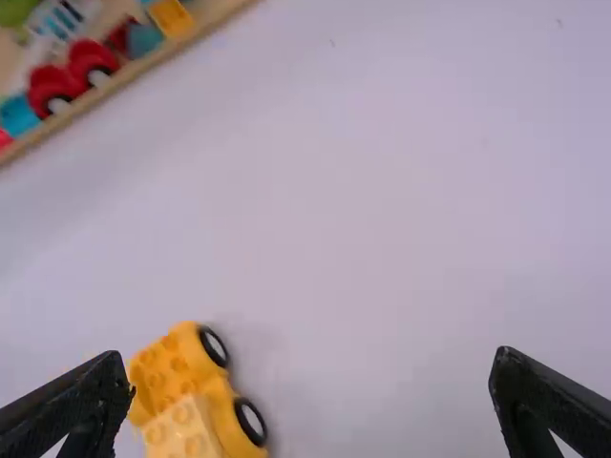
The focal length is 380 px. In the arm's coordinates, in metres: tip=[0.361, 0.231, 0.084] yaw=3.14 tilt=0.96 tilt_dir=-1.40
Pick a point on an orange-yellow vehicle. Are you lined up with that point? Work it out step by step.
Orange-yellow vehicle: pixel (189, 414)
Spot straight below the gripper: (363, 401)
Error right in the picture ≈ -0.080 m
Error up in the picture ≈ -0.007 m
Picture right, in the arm's axes = (cos(yaw), sin(yaw)) = (cos(3.14), sin(3.14)) = (-1.000, 0.002)
Picture up, in the arm's axes = (-sin(yaw), cos(yaw)) = (-0.002, -1.000)
Move = error right × picture right + error up × picture up = -0.080 × (-1.000, 0.002) + (-0.007) × (-0.002, -1.000) = (0.080, 0.007) m
New position = tip + move = (0.361, 0.231) + (0.080, 0.007) = (0.441, 0.238) m
Distance to move = √(0.080² + 0.007²) = 0.080 m
Lined up (within 0.02 m)? 0.080 ≥ 0.02, so no
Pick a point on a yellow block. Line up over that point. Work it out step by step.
Yellow block: pixel (170, 16)
Spot straight below the gripper: (363, 401)
Error right in the picture ≈ -0.166 m
Error up in the picture ≈ 0.357 m
Picture right, in the arm's axes = (cos(yaw), sin(yaw)) = (cos(3.14), sin(3.14)) = (-1.000, 0.002)
Picture up, in the arm's axes = (-sin(yaw), cos(yaw)) = (-0.002, -1.000)
Move = error right × picture right + error up × picture up = -0.166 × (-1.000, 0.002) + 0.357 × (-0.002, -1.000) = (0.165, -0.357) m
New position = tip + move = (0.361, 0.231) + (0.165, -0.357) = (0.526, -0.126) m
Distance to move = √(0.165² + (-0.357)²) = 0.393 m
Already lined up (within 0.02 m)? 0.393 ≥ 0.02, so no
